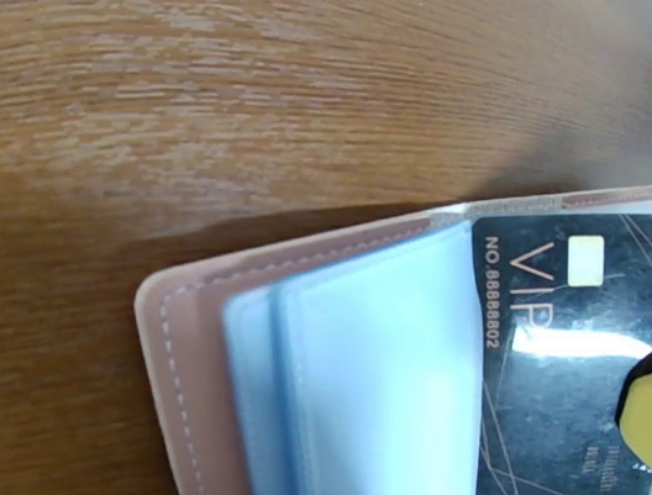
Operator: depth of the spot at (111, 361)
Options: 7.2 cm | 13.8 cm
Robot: 7.2 cm
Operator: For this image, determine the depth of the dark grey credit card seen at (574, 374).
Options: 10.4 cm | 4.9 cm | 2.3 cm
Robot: 10.4 cm
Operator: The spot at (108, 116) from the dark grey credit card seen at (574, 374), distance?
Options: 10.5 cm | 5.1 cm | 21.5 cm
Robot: 10.5 cm
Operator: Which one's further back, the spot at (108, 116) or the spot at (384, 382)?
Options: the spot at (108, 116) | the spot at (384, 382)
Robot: the spot at (384, 382)
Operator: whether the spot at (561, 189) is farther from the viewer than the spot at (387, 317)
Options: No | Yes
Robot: Yes
